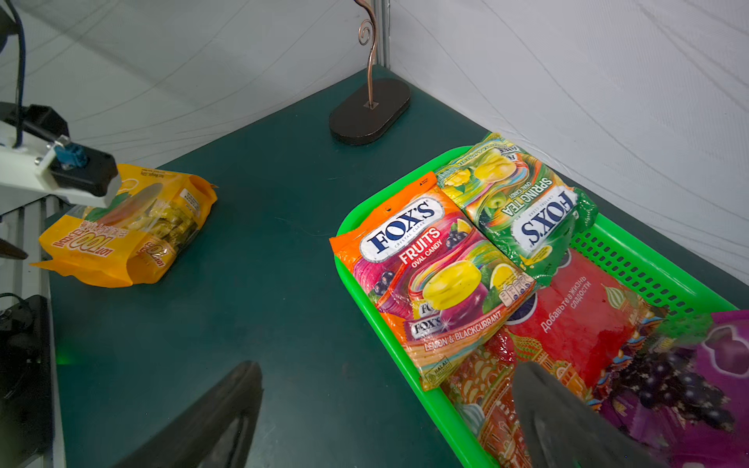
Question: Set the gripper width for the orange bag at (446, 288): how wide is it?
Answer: In reality, the orange bag at (446, 288) is 123 mm wide.

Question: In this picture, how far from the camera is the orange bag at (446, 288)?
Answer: From the viewpoint of this photo, the orange bag at (446, 288) is 240 mm away.

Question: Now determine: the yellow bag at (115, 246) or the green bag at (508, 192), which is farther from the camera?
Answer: Of the yellow bag at (115, 246) and the green bag at (508, 192), the one with the larger depth is the yellow bag.

